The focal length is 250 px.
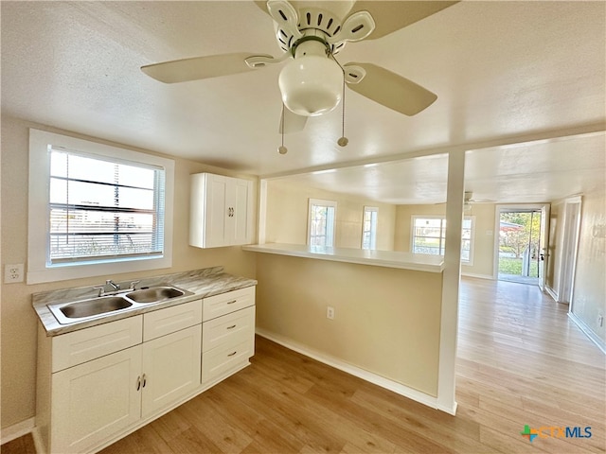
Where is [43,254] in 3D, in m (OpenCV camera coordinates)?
(-1.92, 0.21, 1.81)

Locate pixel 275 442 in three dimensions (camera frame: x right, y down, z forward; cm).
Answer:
(-19, 150, 171)

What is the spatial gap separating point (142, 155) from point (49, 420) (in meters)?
2.02

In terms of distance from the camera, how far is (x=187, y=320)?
2062 millimetres

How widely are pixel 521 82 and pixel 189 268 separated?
3.02 meters

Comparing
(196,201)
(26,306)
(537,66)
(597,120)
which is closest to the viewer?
(537,66)

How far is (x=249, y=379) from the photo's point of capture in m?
2.38

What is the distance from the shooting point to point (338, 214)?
548 cm

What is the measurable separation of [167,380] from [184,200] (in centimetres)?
170

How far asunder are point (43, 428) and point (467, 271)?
8.54 metres

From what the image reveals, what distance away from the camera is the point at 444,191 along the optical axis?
4.75 metres

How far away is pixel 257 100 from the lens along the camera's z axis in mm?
1356

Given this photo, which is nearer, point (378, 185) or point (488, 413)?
point (488, 413)

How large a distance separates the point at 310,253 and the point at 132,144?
198 centimetres

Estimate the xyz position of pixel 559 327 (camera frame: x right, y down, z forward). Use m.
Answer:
(3.91, 1.54, 3.74)

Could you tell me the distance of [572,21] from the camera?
2.53 ft

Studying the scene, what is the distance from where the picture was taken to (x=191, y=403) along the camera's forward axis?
205 centimetres

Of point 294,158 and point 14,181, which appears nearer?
point 14,181

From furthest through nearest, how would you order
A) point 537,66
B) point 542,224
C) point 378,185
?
point 542,224 > point 378,185 > point 537,66

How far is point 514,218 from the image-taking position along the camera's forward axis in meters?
6.82

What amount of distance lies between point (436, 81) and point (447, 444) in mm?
2316

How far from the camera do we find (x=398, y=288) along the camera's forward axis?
91.3 inches

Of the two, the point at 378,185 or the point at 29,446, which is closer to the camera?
the point at 29,446
